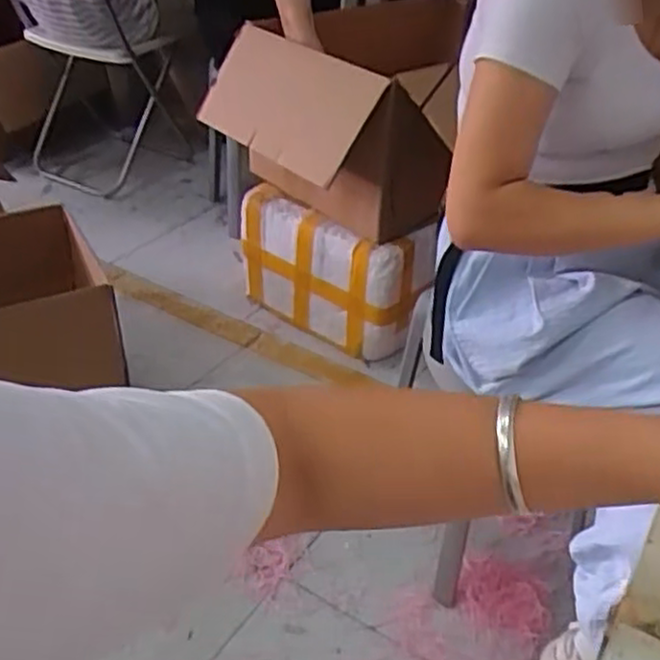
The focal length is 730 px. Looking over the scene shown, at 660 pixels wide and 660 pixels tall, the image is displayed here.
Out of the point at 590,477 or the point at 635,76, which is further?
the point at 635,76

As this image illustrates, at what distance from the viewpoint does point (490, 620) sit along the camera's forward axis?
3.819 feet

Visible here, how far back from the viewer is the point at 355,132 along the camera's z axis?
4.745 ft

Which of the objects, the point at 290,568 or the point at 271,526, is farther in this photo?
the point at 290,568

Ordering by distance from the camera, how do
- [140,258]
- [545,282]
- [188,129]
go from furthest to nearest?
[188,129] > [140,258] > [545,282]

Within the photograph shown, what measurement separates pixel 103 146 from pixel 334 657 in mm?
2194

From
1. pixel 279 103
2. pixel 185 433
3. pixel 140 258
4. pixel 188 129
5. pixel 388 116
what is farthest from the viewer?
pixel 188 129

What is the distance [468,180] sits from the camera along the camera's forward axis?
748mm

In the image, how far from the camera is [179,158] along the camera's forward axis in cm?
260.9

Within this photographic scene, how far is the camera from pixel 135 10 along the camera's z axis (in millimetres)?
2255

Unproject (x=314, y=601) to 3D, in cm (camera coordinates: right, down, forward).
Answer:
(-2.5, 44.8, 119.6)

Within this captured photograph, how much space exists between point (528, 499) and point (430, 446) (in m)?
0.05

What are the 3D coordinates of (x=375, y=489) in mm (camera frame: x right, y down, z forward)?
(22, 75, 342)

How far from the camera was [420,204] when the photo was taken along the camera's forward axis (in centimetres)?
145.3

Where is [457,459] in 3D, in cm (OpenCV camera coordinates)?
(5.9, 6.0, 33.5)

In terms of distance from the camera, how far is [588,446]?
319 millimetres

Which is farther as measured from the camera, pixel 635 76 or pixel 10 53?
pixel 10 53

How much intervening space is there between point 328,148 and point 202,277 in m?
0.77

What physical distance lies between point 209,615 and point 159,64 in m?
1.90

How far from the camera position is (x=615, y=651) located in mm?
335

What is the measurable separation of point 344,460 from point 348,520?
34 mm

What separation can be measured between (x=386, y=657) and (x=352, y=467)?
0.89 meters

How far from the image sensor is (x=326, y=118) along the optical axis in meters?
1.47
